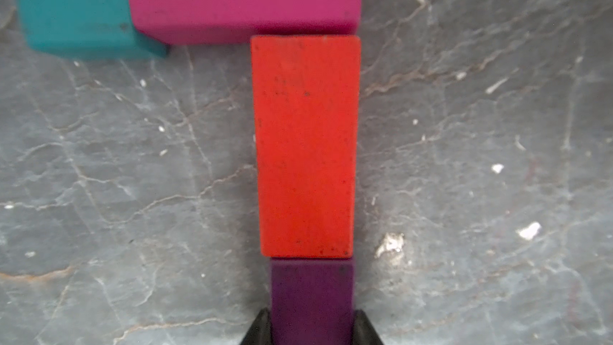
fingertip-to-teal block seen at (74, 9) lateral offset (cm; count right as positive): -7
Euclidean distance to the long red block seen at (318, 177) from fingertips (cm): 6
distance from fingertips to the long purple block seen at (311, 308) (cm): 2
